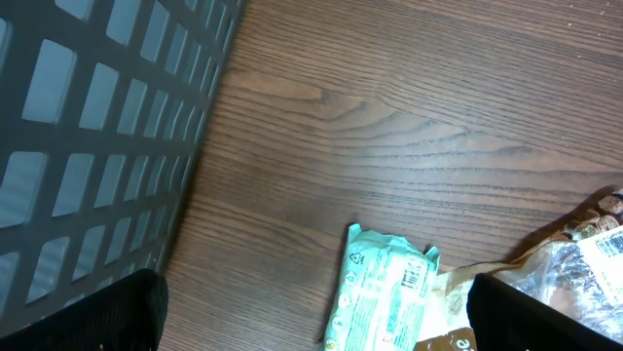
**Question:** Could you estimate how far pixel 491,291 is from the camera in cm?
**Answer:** 8.4 centimetres

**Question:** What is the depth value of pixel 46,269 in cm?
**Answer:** 14.2 centimetres

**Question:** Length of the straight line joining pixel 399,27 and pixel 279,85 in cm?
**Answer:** 11.6 centimetres

